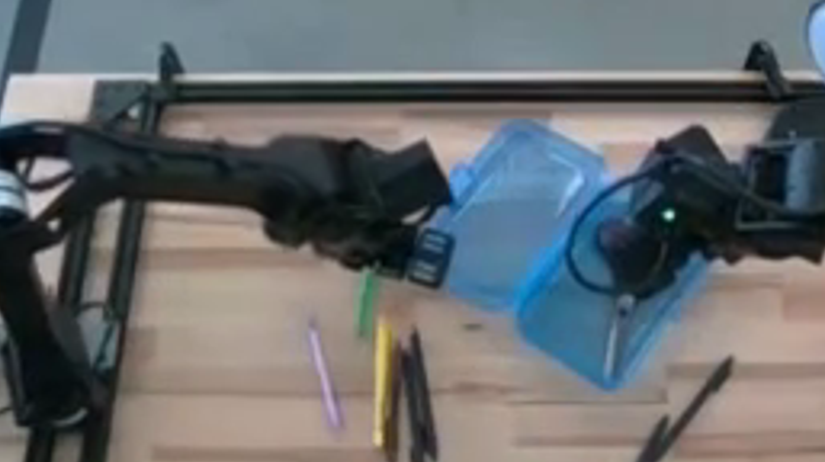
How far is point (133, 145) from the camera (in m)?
0.741
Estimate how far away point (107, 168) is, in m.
0.712
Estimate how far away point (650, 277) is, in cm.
88.5
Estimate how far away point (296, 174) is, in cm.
82.4
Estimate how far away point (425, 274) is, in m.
0.996
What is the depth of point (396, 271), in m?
1.032
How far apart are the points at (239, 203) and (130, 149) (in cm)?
10.2
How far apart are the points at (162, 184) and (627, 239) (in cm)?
38.3
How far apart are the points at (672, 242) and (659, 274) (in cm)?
3.1
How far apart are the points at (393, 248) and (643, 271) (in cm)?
26.3
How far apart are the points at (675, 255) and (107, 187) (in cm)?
47.2
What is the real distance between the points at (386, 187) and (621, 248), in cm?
21.1
